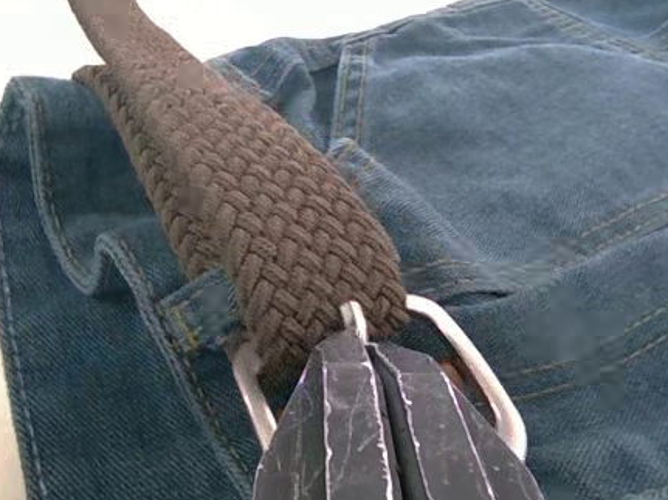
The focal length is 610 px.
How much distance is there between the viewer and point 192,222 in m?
0.121

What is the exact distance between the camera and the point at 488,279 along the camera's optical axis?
151mm

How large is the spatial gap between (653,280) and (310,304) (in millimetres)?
102

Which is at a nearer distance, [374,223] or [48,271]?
[374,223]

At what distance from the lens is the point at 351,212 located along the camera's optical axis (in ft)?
0.381

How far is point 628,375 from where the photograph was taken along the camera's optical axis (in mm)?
134

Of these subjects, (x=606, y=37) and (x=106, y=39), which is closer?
(x=106, y=39)

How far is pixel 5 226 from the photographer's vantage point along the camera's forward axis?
6.23 inches

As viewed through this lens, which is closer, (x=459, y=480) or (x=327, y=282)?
(x=459, y=480)

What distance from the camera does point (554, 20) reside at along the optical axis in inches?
10.90

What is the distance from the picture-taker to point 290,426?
0.225ft

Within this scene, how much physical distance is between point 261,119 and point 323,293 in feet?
0.160

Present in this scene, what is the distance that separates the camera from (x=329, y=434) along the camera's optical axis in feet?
0.212

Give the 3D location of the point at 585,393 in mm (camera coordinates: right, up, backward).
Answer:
(55, -31, -131)

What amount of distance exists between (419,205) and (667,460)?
0.088 metres

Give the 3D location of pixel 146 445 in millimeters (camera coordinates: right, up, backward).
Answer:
(-38, -40, -122)

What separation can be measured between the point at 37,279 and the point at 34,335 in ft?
0.055

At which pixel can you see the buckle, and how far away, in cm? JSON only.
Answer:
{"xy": [459, 364], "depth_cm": 11.7}
